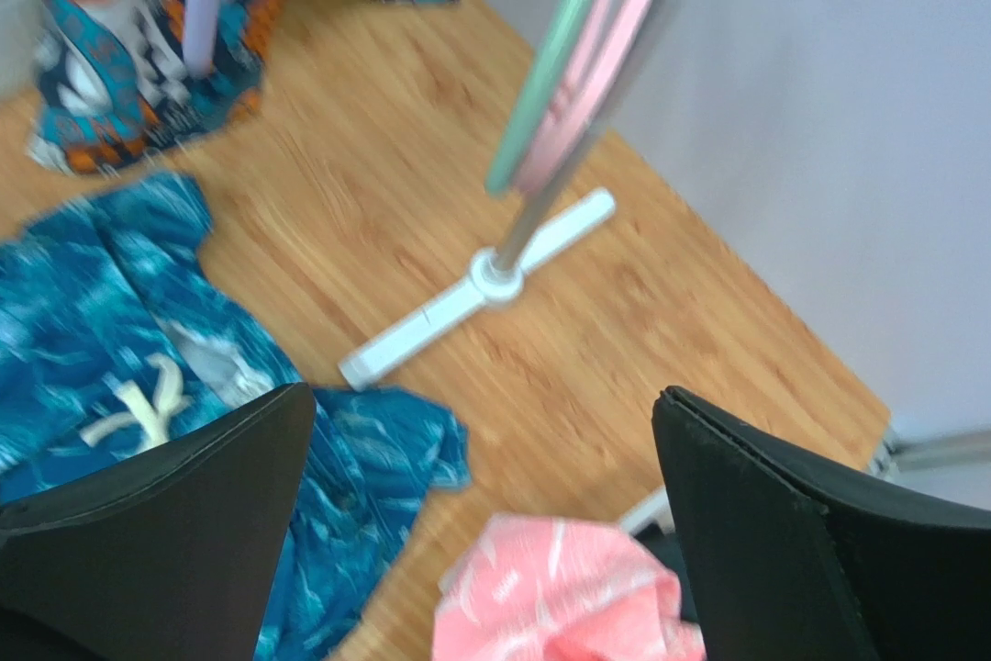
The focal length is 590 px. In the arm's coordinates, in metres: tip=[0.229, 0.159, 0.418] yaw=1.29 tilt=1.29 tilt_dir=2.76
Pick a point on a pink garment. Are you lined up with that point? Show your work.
Pink garment: at (560, 593)
Going straight down, the gripper lands at: (344, 512)
Error right in the image ≈ 0.149 m
Error up in the image ≈ -0.055 m
Image right, in the arm's axes = (cos(yaw), sin(yaw)) = (cos(1.29), sin(1.29)) = (0.277, 0.961)
Image up, in the arm's axes = (-sin(yaw), cos(yaw)) = (-0.961, 0.277)
Move = error right × image right + error up × image up = 0.149 × (0.277, 0.961) + (-0.055) × (-0.961, 0.277) = (0.094, 0.128) m
Goal = tip + move = (0.229, 0.159) + (0.094, 0.128) = (0.323, 0.287) m
Distance to move = √(0.094² + 0.128²) = 0.159 m
Lined up (within 0.02 m)? 0.159 ≥ 0.02, so no
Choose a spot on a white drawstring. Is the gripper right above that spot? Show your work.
White drawstring: at (152, 414)
Going straight down, the gripper lands at: (344, 512)
Error right in the image ≈ -0.141 m
Error up in the image ≈ 0.068 m
Image right, in the arm's axes = (cos(yaw), sin(yaw)) = (cos(1.29), sin(1.29)) = (0.277, 0.961)
Image up, in the arm's axes = (-sin(yaw), cos(yaw)) = (-0.961, 0.277)
Move = error right × image right + error up × image up = -0.141 × (0.277, 0.961) + 0.068 × (-0.961, 0.277) = (-0.104, -0.117) m
Goal = tip + move = (0.229, 0.159) + (-0.104, -0.117) = (0.125, 0.042) m
Distance to move = √((-0.104)² + (-0.117)²) = 0.157 m
Lined up (within 0.02 m)? 0.157 ≥ 0.02, so no
